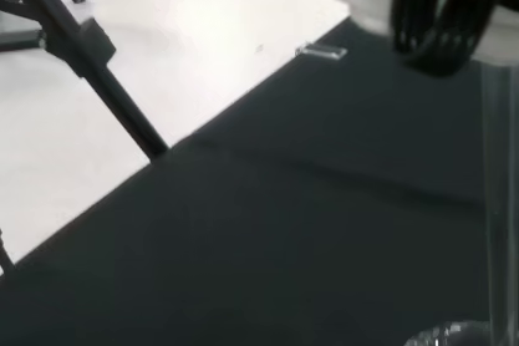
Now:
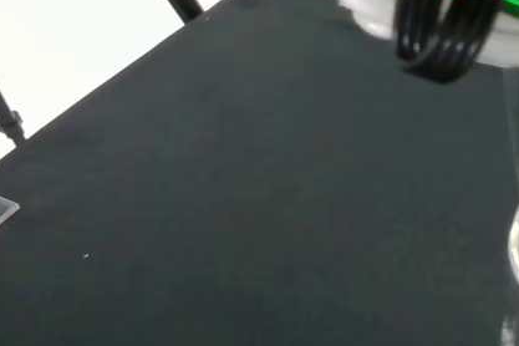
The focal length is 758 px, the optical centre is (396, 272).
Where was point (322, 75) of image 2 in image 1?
[270, 208]
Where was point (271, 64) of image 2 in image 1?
[225, 199]
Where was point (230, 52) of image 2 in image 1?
[189, 189]
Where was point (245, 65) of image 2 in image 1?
[201, 201]
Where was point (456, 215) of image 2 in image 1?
[380, 336]
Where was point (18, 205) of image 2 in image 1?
out of view
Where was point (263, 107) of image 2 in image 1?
[215, 240]
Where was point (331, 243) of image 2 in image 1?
out of view
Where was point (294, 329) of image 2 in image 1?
out of view
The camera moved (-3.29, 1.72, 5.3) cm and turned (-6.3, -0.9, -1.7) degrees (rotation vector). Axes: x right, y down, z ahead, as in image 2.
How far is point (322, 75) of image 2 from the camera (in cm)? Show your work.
Same point in image 1: (270, 208)
Lens distortion: small
With the camera's turn undone = (270, 208) rotated by (6.3, 0.9, 1.7) degrees = (284, 120)
Disparity in y = 120 − 75 = 45 px
Pixels from centre = 120 − 272 = -152 px
Depth = (focal length × move down − pixels from centre × move ahead) / disparity = (758 × 1.72 − (-152) × 5.3) / 45 = (1303.76 − (-805.6)) / 45 = 2109.36 / 45 = 46.9 cm
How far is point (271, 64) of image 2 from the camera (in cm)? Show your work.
Same point in image 1: (225, 199)
Lens distortion: small
With the camera's turn undone = (225, 199) rotated by (6.3, 0.9, 1.7) degrees = (238, 109)
Disparity in y = 109 − 64 = 45 px
Pixels from centre = 109 − 272 = -163 px
Depth = (focal length × move down − pixels from centre × move ahead) / disparity = (758 × 1.72 − (-163) × 5.3) / 45 = (1303.76 − (-863.9)) / 45 = 2167.66 / 45 = 48.2 cm
